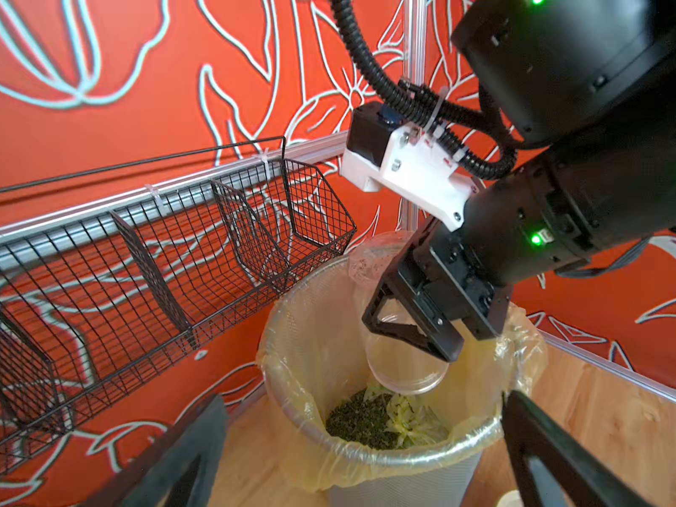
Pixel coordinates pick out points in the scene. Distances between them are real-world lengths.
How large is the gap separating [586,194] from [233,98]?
0.415 metres

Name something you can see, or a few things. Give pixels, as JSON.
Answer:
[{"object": "held jar", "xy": [408, 373]}]

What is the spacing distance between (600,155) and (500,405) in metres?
0.180

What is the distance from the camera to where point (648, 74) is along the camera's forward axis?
96 millimetres

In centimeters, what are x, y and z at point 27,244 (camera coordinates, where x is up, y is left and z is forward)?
(0.8, 28.0, 28.3)

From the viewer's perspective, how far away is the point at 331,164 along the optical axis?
553 millimetres

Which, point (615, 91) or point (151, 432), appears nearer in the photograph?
point (615, 91)

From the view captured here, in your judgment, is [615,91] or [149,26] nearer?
[615,91]

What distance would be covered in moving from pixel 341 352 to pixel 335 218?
24.5 centimetres

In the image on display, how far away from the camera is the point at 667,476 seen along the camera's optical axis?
375mm

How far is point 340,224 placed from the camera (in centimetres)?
58.7

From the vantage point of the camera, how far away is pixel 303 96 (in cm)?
46.9

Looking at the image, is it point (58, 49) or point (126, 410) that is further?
point (126, 410)

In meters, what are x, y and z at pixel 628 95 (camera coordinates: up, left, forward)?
(0.060, -0.118, 0.103)

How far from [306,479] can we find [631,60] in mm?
307

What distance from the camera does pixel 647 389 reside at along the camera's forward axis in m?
0.470

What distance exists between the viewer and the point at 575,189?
0.417 feet

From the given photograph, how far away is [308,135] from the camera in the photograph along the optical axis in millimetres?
502
